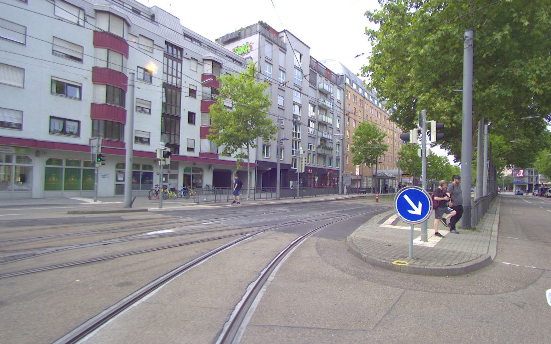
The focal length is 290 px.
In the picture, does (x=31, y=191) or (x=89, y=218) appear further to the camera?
(x=31, y=191)

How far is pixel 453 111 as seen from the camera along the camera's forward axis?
12233 mm

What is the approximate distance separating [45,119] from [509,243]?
26716 mm

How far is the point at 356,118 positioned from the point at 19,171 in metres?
61.8

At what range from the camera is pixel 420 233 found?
7.93 metres

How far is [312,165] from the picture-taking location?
2043 inches

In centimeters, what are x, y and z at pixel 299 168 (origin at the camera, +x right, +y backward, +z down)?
(221, -2691, -26)

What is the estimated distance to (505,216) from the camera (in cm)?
1504

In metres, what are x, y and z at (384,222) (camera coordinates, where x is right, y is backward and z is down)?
(4.29, -11.31, 1.89)

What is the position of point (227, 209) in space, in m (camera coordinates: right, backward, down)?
(-2.41, -14.72, 1.85)

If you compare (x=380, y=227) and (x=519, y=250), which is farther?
(x=380, y=227)

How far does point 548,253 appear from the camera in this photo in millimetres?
6539

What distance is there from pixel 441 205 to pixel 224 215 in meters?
8.12

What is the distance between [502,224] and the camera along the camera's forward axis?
11.3 m

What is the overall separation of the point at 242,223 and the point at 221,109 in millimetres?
11335

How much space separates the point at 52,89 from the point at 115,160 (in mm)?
6482

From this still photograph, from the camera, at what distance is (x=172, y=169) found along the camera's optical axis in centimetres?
2916

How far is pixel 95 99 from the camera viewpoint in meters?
23.3

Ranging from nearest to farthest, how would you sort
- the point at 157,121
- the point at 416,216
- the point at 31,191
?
the point at 416,216, the point at 31,191, the point at 157,121

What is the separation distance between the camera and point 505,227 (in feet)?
34.9

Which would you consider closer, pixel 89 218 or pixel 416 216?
pixel 416 216

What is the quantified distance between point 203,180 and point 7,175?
1632 centimetres

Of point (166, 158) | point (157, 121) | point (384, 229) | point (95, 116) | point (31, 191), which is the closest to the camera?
point (384, 229)
